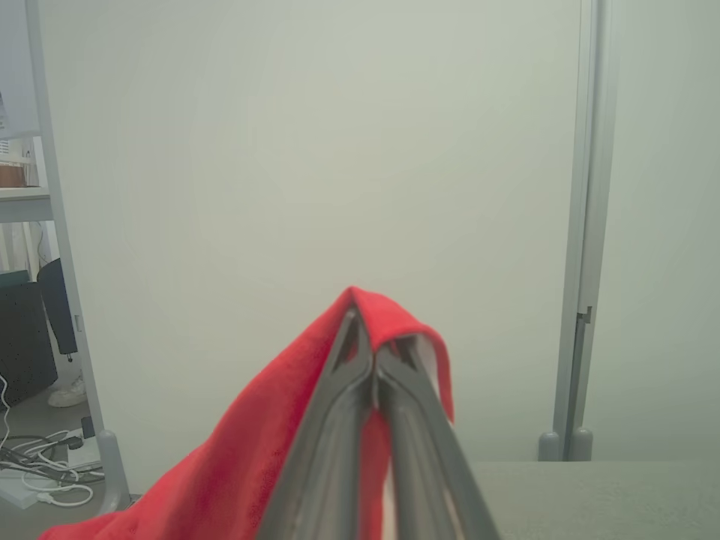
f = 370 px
**Which of these two is further from the camera: the point at (529,495), the point at (283,290)?**
point at (283,290)

**I need to know: is the point at (82,418) nearer the camera than the point at (697,424) is? Answer yes or no.**
no

**Given the point at (45,93) and the point at (78,437), return the one farther from the camera.**
point at (78,437)

**does the point at (163,213) exceed 30 centimeters in distance from the camera
Answer yes or no.**
yes

**Distance, the point at (283,290) to the point at (163,213), in cm? Round it.**
27

**what's the real distance the point at (78,437) to the point at (45,93)
In cm, please. Round it.**
107

**How far would I have to move to get from the point at (529,495) to the point at (82,418) in a straight line, in cm? Round it.**
156

